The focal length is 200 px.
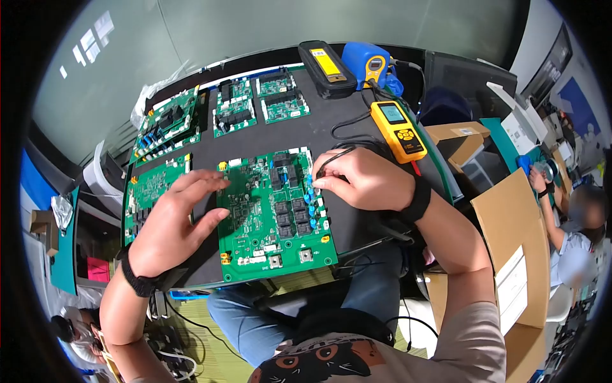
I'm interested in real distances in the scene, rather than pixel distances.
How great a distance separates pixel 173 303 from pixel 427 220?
4.094 feet

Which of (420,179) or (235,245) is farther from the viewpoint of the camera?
(420,179)

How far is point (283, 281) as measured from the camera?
101.2cm

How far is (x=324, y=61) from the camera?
39.8cm

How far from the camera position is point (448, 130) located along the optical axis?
48.2 cm

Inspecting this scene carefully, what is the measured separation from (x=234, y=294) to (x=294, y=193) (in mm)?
514

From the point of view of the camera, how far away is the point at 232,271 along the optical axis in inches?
9.94

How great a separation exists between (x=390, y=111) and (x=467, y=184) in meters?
0.650

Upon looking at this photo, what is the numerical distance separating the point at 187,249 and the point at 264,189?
0.534 feet

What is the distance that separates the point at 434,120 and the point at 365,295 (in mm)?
598

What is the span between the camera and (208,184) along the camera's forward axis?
0.197m

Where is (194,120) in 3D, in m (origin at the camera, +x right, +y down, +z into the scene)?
(-0.285, -0.166, 0.354)

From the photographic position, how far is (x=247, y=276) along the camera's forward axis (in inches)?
9.96

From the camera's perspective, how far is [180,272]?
0.192 m

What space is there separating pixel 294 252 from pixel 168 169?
0.306 m

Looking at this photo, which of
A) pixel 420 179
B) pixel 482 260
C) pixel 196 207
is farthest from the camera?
pixel 420 179

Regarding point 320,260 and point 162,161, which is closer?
point 320,260

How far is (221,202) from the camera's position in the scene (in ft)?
0.969

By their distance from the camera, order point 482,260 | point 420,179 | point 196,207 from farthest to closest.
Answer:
point 420,179 > point 196,207 > point 482,260

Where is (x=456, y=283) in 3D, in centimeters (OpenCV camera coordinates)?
(22.6, 14.8, 24.0)

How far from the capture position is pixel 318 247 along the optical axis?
28.0cm

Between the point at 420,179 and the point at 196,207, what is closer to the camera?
the point at 196,207

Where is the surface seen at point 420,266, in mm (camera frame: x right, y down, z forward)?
(366, 261, 613)
